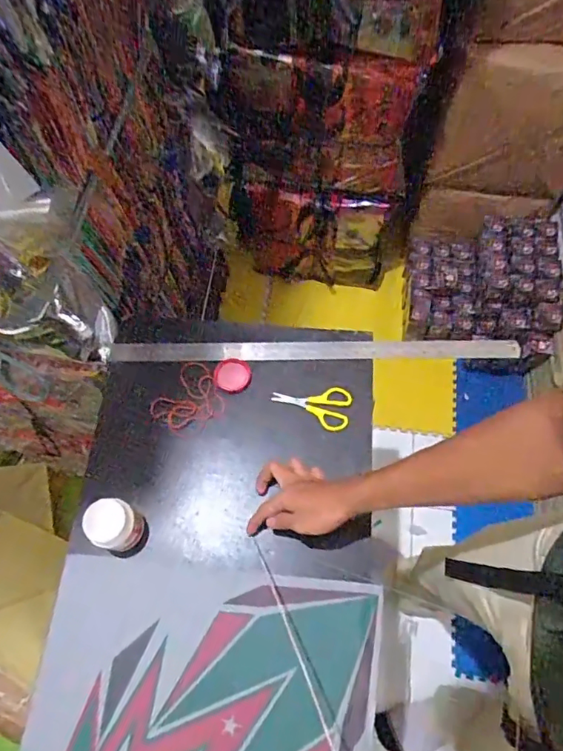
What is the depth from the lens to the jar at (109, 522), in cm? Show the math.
Edge pixels: (81, 524), (145, 524)
Actual size across the view ≈ 8.1 cm
Size in the image = 145 - 81 = 64 px
Focal length ≈ 500 px
Depth = focal length · actual size / size in the image = 500 · 8.1 / 64 = 63.3 cm
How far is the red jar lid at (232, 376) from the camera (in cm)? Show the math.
Edge pixels: (213, 376), (251, 376)
Actual size across the view ≈ 5.8 cm
Size in the image = 251 - 213 = 38 px
Depth = focal length · actual size / size in the image = 500 · 5.8 / 38 = 76.3 cm
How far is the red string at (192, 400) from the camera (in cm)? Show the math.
Edge pixels: (208, 367), (161, 424)
Actual size across the view ≈ 11.1 cm
Size in the image = √((208 - 161)² + (424 - 367)²) = 74 px
Depth = focal length · actual size / size in the image = 500 · 11.1 / 74 = 75.0 cm
